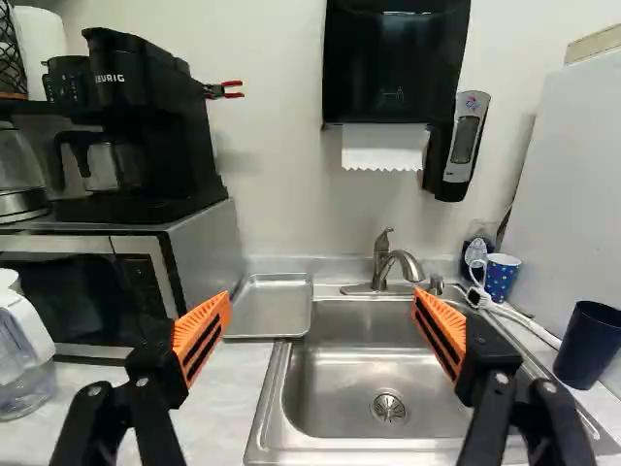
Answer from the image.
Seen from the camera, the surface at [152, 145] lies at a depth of 0.505m.
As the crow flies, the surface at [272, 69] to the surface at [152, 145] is 0.413m.
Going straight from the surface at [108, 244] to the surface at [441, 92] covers 0.731m.
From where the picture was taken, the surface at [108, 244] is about 0.410m away.
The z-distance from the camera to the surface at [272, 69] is 0.680m.
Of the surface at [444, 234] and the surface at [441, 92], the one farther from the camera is the surface at [444, 234].
